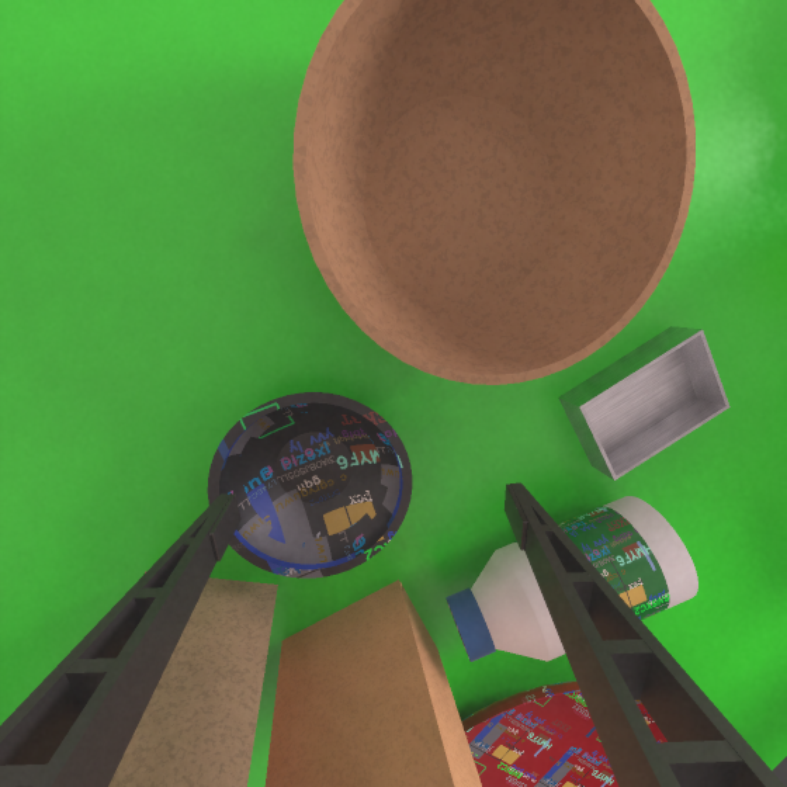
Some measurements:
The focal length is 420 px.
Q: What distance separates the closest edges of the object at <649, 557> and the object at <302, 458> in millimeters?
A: 48 mm
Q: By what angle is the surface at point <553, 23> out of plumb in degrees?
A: 21 degrees
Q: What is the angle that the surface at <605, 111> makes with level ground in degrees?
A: 63 degrees
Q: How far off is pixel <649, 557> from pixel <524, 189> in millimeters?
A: 175 mm
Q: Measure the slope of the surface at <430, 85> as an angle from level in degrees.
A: 43 degrees
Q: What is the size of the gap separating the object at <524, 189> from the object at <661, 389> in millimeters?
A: 41 mm
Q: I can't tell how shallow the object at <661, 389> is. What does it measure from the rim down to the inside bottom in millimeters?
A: 17 mm
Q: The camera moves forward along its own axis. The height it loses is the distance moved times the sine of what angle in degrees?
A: 74 degrees
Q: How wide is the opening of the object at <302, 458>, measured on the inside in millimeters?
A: 77 mm
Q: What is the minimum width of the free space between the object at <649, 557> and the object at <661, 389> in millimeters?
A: 13 mm
